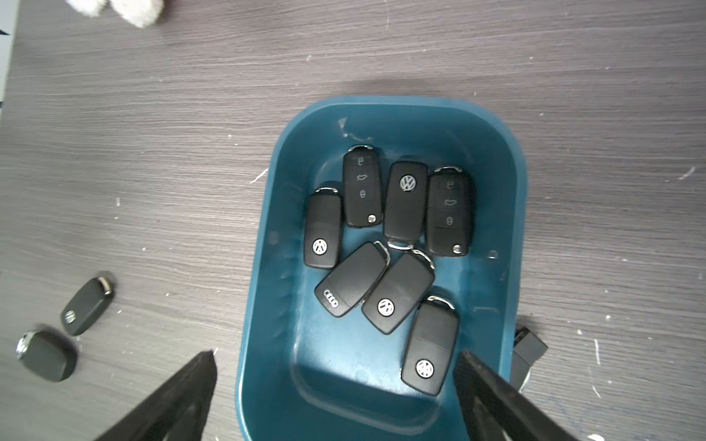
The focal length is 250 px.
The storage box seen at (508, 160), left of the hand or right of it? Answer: right
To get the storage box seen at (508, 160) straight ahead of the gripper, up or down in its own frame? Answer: up
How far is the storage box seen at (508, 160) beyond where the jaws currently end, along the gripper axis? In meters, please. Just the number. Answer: 0.087
